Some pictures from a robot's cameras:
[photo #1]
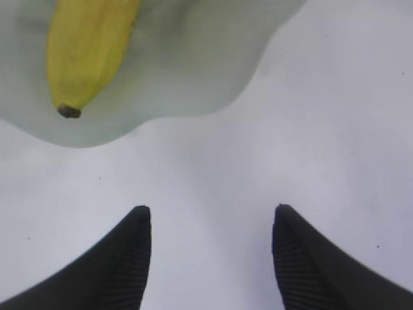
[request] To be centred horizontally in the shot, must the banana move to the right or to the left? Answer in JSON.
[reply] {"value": "right"}
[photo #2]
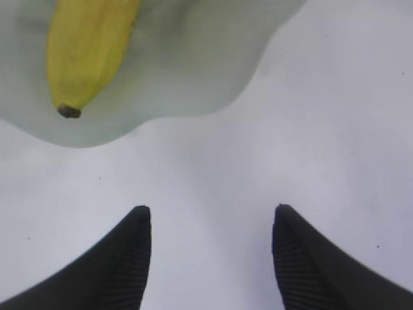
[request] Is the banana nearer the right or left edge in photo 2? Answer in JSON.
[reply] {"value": "left"}
